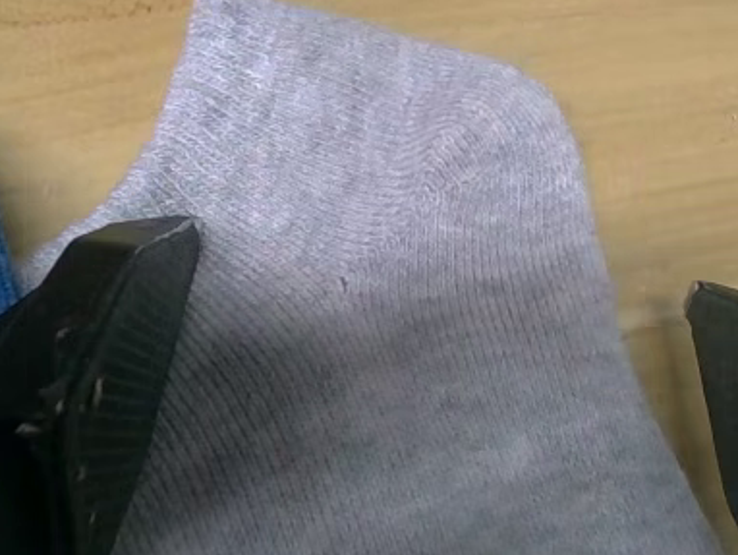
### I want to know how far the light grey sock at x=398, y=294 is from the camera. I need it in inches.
4.3

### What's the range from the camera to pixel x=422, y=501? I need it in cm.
9.7

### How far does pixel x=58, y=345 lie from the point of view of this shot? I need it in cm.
6.9

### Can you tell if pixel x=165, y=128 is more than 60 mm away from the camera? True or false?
True

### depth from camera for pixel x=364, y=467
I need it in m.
0.098

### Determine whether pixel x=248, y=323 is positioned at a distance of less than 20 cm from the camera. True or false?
True

